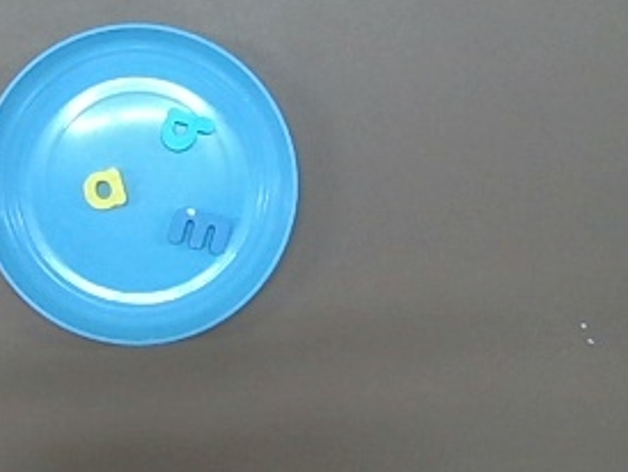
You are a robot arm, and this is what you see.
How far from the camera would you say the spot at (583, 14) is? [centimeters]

59 cm.

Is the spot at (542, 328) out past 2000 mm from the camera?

No.

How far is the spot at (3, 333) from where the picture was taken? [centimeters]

55 cm.

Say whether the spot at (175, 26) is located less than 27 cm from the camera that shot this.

No.

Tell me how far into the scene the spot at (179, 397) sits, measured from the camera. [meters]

0.58 m.

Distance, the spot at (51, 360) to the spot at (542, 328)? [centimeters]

32 cm.

